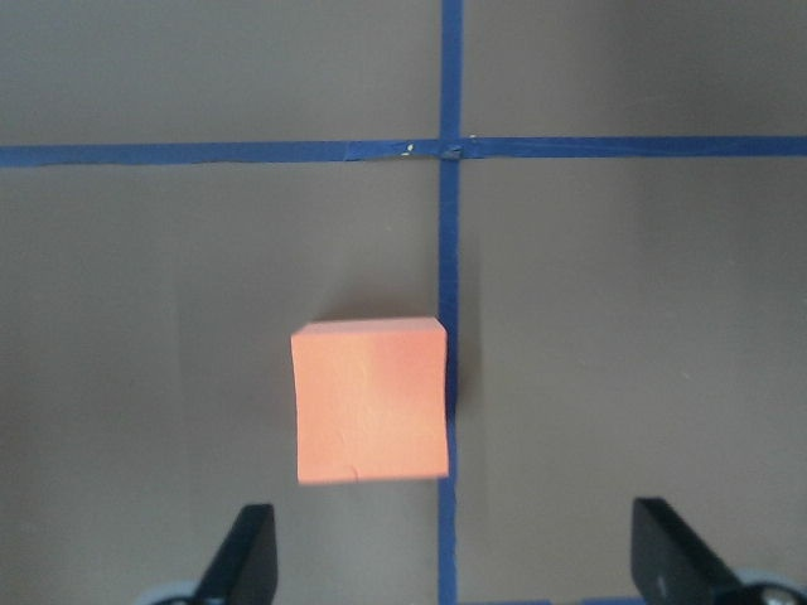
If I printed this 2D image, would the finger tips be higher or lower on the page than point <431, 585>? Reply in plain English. The finger tips are higher in the 2D image.
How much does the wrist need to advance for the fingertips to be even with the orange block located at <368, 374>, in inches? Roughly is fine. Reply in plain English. The fingertips would draw even with the orange block located at <368, 374> after a forward move of 3 in.
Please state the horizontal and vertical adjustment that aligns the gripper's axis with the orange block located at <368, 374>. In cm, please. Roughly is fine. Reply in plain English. The in-plane displacement from the gripper axis to the orange block located at <368, 374> amounts to 3 cm left and 2 cm up.
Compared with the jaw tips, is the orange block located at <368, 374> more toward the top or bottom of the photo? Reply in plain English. The orange block located at <368, 374> is closer to the top edge than the jaw tips.
